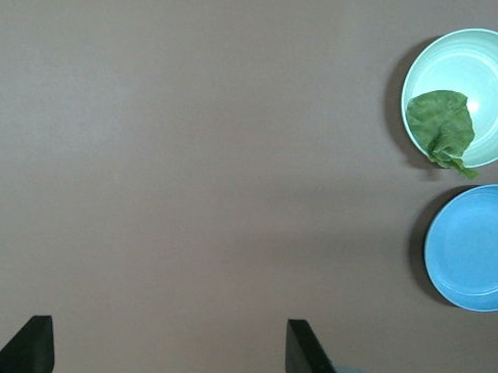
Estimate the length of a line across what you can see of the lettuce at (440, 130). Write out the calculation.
Actual size ~ 11.7 cm
Edges: (432, 91), (449, 166)
Size in pixels = sqrt((449 - 432)**2 + (166 - 91)**2) = 77 px
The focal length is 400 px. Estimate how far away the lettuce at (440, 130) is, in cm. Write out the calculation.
Distance = focal length * actual size / size in pixels = 400 * 11.7 / 77 = 60.8 cm
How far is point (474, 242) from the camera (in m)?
0.61
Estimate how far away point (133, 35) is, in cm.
57.5
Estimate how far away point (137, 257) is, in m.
0.61
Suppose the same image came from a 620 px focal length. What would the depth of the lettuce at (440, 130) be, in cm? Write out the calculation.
Distance = focal length * actual size / size in pixels = 620 * 11.7 / 77 = 94.2 cm
